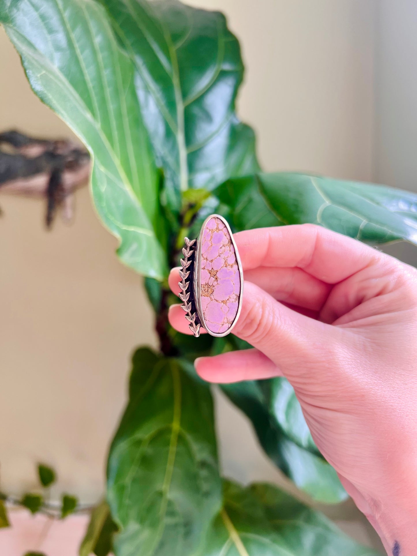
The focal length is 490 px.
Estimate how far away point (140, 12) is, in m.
0.235
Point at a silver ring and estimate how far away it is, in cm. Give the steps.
Pixel: (212, 278)
Edge pixels: (212, 214), (212, 335)
Span in pixels = 335 - 214 = 121 px
Physical span ~ 4.2 cm
Distance = focal length * physical span / span in pixels = 490 * 4.2 / 121 = 17.0 cm
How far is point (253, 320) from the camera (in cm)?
17.5
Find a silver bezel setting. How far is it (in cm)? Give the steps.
Pixel: (199, 280)
Edge pixels: (212, 214), (216, 336)
Span in pixels = sqrt((216 - 212)**2 + (336 - 214)**2) = 122 px
Physical span ~ 4.2 cm
Distance = focal length * physical span / span in pixels = 490 * 4.2 / 122 = 16.9 cm
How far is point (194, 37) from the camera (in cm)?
25.3
